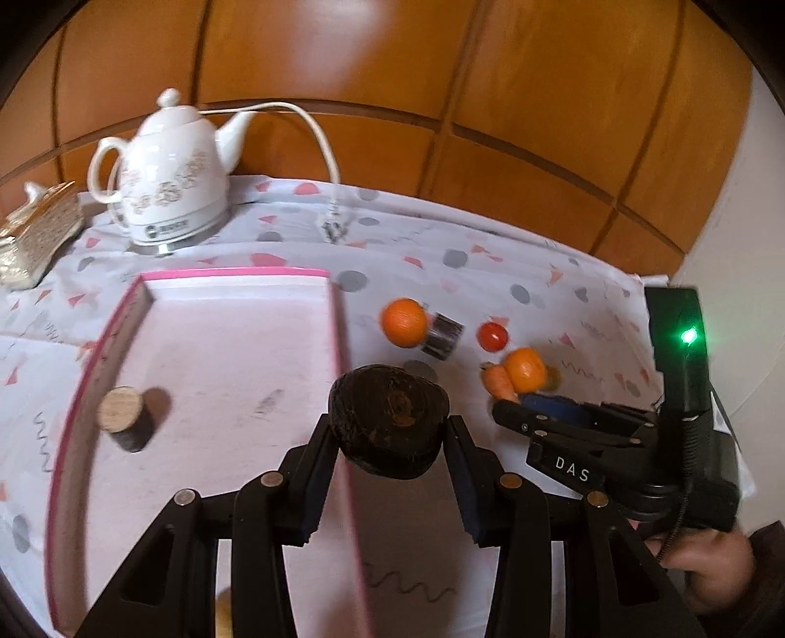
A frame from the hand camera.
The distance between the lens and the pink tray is 20.5 centimeters.
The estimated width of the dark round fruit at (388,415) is 4.3 centimeters.
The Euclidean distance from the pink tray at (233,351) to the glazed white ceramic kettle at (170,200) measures 20.1 centimeters.
